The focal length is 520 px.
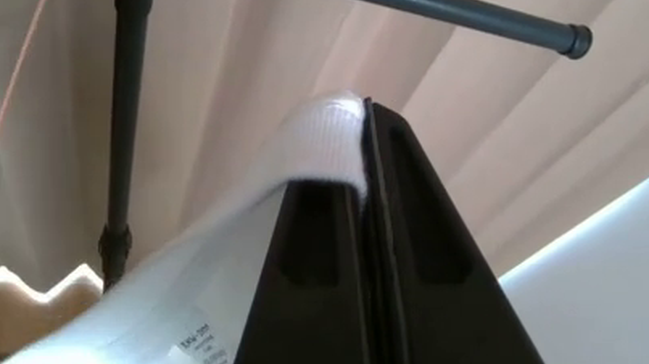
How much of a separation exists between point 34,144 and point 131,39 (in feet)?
1.876

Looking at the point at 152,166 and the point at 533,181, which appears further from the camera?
the point at 533,181

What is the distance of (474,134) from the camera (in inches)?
34.68

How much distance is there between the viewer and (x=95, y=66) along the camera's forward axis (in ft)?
2.237

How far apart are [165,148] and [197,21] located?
28.3cm

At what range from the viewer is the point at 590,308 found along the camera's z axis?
47.90 inches

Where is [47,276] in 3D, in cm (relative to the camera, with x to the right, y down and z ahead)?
(-62.6, 21.2, 117.6)

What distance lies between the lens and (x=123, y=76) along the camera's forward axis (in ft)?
1.182

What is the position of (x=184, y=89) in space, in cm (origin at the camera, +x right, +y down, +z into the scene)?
(-20.0, -13.3, 73.4)

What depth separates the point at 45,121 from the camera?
76.8 cm

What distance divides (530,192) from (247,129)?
60.7cm

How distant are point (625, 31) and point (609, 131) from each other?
0.255 meters

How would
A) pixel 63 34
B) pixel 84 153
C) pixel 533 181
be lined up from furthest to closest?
pixel 533 181
pixel 84 153
pixel 63 34

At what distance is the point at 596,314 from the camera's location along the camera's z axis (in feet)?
3.929

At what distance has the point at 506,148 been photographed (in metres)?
0.929

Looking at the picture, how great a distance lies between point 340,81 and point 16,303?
3.338 ft

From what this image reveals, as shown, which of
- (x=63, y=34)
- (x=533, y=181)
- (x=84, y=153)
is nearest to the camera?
(x=63, y=34)

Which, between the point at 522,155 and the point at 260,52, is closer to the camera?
the point at 260,52

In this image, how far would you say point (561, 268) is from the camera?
130.2 centimetres

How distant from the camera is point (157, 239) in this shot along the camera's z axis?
3.605ft

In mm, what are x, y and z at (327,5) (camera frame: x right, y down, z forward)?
(4, -219, 629)

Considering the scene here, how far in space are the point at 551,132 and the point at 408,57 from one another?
1.135 ft
